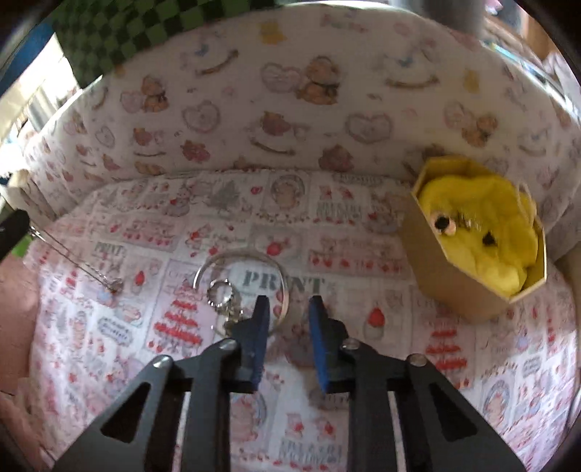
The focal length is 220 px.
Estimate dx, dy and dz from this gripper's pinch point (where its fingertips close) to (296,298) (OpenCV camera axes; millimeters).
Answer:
(4, -3, 6)

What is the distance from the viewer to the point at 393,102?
117 millimetres

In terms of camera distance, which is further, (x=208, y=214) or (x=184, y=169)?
(x=184, y=169)

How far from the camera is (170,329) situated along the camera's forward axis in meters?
0.130

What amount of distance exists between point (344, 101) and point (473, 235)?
0.446 ft

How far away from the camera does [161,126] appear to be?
15.6cm

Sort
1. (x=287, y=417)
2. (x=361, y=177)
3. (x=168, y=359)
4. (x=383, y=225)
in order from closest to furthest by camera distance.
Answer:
(x=168, y=359), (x=287, y=417), (x=383, y=225), (x=361, y=177)

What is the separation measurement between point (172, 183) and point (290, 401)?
0.709 feet

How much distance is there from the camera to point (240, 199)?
0.591 feet

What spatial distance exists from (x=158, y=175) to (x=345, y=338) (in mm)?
241

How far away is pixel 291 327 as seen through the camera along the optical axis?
126 millimetres

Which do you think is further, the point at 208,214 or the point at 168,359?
the point at 208,214

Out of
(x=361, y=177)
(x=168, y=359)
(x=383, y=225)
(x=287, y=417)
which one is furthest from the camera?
(x=361, y=177)

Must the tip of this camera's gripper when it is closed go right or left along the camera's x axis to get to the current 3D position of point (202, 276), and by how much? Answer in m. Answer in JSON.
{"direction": "left", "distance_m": 0.062}

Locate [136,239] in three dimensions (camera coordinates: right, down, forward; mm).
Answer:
(-139, -5, 169)

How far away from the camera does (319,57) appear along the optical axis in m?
0.100

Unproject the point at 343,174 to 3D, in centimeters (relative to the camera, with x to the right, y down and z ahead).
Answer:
(4.7, -6.1, 18.1)

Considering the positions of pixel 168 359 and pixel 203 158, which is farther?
pixel 203 158

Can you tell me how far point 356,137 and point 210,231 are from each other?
135 mm

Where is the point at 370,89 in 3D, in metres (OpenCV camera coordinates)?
(0.053, -0.103, 0.113)

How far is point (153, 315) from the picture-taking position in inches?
5.30

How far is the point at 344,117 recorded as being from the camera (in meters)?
0.137

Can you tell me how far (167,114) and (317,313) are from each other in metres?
0.190

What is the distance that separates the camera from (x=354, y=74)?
0.106 m

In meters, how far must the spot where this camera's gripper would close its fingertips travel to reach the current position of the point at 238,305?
0.035

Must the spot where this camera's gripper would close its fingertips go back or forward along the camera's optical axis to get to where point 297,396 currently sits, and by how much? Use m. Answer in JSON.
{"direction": "back", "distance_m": 0.025}

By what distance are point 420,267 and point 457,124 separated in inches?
4.49
